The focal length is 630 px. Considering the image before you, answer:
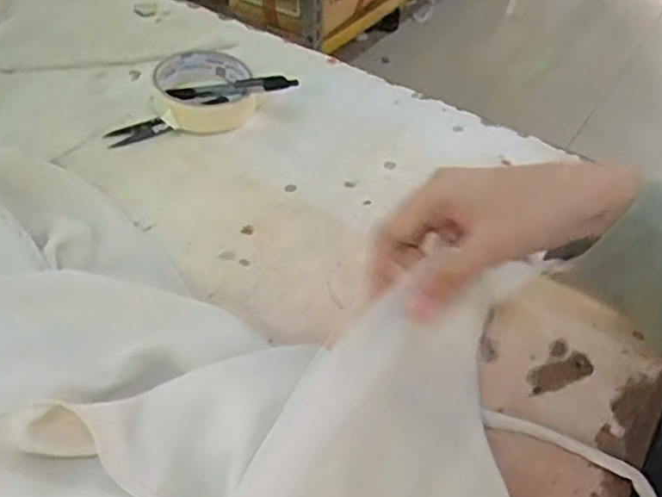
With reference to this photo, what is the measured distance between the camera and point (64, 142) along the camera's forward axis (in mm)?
530

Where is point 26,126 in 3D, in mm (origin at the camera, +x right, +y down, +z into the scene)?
(-250, -101, 543)

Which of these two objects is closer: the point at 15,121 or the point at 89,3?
the point at 15,121

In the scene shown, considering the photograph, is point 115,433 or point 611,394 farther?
point 611,394

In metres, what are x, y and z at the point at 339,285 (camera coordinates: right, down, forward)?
(0.006, 0.024, 0.418)

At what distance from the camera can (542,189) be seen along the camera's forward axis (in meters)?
0.316

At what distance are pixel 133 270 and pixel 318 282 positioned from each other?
0.121 meters

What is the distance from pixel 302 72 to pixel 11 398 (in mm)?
381

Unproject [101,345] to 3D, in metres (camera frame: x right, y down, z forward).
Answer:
(-0.131, 0.056, 0.373)

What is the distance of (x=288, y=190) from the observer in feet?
1.604

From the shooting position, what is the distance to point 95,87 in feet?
1.938

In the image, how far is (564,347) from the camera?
38.8 cm

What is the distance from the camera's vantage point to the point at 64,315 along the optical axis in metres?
0.379

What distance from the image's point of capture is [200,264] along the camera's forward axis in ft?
1.440

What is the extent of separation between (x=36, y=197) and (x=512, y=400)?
349 mm

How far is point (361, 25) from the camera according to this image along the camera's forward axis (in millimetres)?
2140

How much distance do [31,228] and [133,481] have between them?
0.707ft

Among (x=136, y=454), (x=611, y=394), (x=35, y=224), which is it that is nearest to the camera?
(x=136, y=454)

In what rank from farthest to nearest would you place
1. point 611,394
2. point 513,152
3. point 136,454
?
point 513,152, point 611,394, point 136,454

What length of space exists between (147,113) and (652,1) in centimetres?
247.1

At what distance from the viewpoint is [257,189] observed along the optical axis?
0.490 metres

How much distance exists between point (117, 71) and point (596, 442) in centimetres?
51.4

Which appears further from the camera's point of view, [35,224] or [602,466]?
[35,224]
